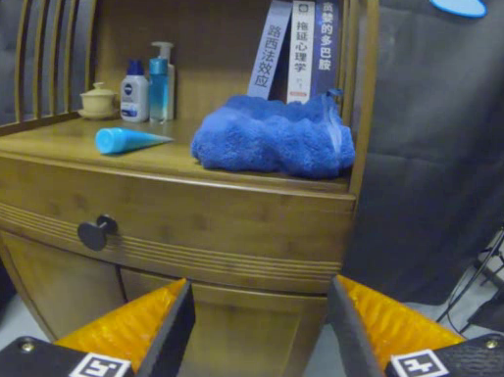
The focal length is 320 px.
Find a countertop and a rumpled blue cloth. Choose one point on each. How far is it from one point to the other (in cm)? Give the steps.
Countertop: at (70, 142), depth ≈ 41.5 cm
Rumpled blue cloth: at (275, 136), depth ≈ 31.0 cm
Offset across the image ≈ 30.0 cm
Depth offset = 41.5 − 31.0 = 10.5 cm
Total distance = √(offset across the image² + depth offset²) = √(30.0² + 10.5²) = 31.8 cm
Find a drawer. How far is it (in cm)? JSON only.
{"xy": [179, 220], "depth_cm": 33.3}
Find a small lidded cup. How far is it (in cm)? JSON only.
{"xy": [97, 103], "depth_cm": 58.9}
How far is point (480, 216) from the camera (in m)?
0.762
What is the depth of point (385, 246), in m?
0.791
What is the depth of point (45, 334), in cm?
47.9
